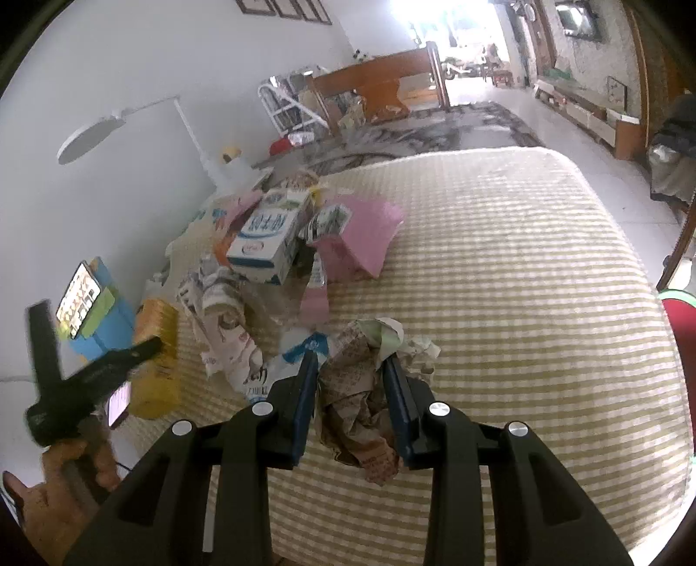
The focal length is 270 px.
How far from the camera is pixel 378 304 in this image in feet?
0.814

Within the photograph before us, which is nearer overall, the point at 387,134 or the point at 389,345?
the point at 389,345

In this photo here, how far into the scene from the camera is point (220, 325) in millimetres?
240

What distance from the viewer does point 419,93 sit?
59.5cm

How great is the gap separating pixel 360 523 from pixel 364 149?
0.612m

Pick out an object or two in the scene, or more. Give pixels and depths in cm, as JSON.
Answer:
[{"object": "pink sheet", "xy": [365, 235], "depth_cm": 23.9}, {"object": "crumpled brown paper wad", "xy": [357, 392], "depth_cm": 11.1}, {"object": "checked worktop", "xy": [522, 304], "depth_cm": 18.8}]

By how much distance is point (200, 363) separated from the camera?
0.967 ft

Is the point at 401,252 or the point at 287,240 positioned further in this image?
the point at 401,252

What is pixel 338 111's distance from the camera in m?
0.703

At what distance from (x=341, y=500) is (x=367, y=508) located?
2.0cm

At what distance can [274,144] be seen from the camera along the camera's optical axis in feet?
3.419

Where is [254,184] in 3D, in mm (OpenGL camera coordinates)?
(-225, 261, -577)

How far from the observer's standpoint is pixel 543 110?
1.959 meters

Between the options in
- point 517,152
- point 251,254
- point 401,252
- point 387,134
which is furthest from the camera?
point 387,134

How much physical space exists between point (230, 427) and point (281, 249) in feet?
0.602

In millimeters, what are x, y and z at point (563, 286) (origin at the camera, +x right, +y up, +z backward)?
(188, 6, -178)

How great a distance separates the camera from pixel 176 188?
61.2cm

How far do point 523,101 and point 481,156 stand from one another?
3678 mm
